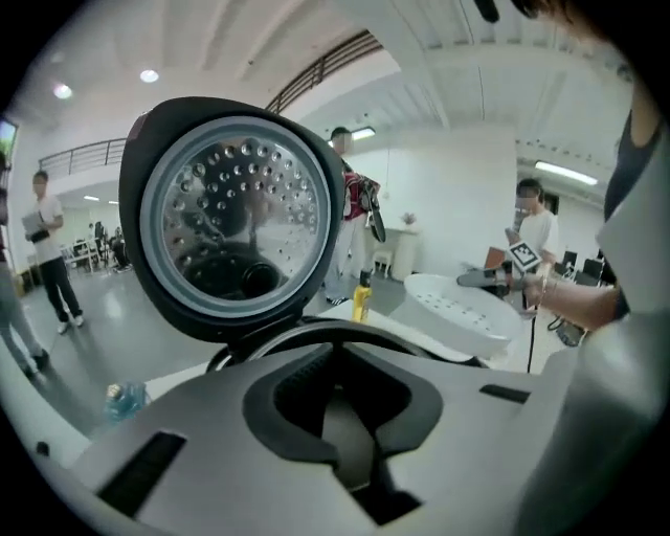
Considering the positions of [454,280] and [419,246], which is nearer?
[454,280]

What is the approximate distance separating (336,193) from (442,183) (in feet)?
8.158

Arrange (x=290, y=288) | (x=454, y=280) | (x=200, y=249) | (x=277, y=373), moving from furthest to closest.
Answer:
1. (x=454, y=280)
2. (x=290, y=288)
3. (x=200, y=249)
4. (x=277, y=373)

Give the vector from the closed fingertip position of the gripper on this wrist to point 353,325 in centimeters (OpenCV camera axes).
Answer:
(2.1, 4.1, 13.7)

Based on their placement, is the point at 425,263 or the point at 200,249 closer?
the point at 200,249

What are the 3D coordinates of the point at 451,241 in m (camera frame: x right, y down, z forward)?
(1.636, -0.362, 1.928)

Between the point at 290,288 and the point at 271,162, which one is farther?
the point at 290,288

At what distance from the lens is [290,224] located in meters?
0.206

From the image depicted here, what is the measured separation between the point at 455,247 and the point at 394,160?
5.576 feet

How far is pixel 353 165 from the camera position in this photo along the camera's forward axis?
2.773m

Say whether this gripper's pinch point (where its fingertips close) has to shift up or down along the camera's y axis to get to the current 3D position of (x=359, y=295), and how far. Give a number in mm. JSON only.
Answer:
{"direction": "down", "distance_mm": 41}

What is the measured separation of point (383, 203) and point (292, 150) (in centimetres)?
273.1

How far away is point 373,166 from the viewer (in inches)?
99.48

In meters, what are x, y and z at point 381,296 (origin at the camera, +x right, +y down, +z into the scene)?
(0.555, 0.364, 1.857)

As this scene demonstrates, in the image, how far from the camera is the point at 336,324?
24.3 cm

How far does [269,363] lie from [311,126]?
10.427 ft

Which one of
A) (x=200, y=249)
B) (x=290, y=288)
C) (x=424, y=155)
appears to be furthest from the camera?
(x=424, y=155)

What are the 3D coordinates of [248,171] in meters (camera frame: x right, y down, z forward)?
(-0.090, -0.099, 0.136)

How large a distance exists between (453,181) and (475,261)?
45.09 inches

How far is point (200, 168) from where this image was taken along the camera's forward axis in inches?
3.96

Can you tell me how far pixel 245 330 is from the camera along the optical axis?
7.27 inches

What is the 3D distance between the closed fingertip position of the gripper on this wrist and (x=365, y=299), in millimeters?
410

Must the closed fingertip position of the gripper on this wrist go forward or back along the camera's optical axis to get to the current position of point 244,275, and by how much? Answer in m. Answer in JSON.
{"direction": "forward", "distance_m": 0.067}

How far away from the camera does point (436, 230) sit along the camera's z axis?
205.2 centimetres

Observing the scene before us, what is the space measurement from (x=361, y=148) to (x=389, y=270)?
235.5 cm

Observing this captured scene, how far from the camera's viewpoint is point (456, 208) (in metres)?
1.800

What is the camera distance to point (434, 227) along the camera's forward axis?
2.057 meters
